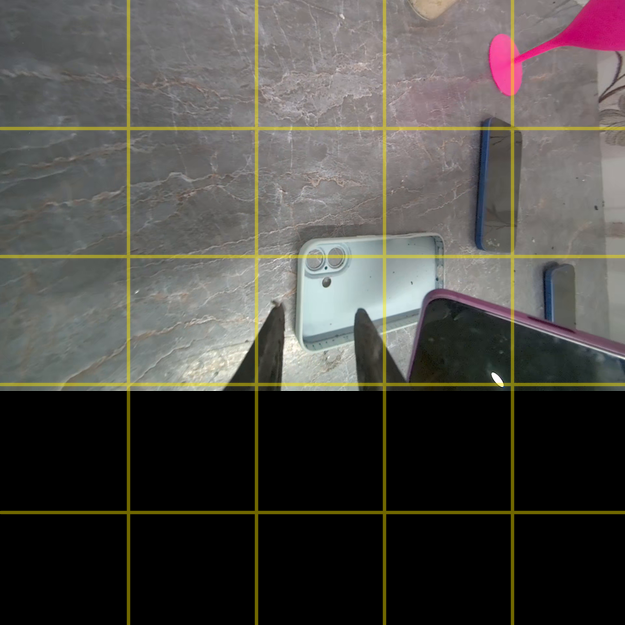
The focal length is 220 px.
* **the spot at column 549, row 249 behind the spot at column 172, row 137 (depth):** 0.195 m
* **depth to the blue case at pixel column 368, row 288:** 0.186 m
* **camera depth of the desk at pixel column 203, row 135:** 0.137 m
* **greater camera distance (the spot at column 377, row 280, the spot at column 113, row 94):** the spot at column 377, row 280
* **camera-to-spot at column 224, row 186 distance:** 0.141 m
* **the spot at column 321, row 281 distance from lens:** 0.166 m
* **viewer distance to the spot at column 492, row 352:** 0.110 m
